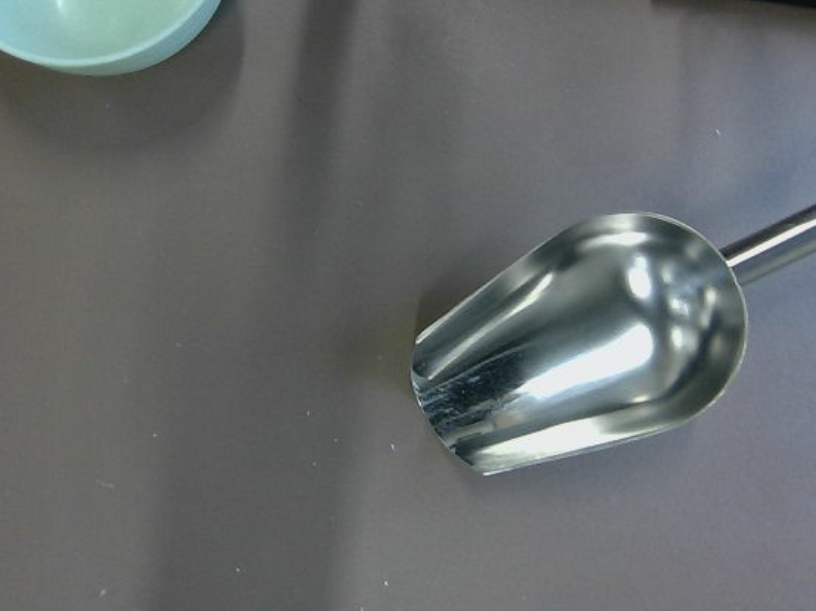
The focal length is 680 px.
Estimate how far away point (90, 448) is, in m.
0.328
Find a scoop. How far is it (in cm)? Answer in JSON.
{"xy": [588, 348], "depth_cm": 30.6}
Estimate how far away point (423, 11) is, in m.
0.350
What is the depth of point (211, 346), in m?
0.333
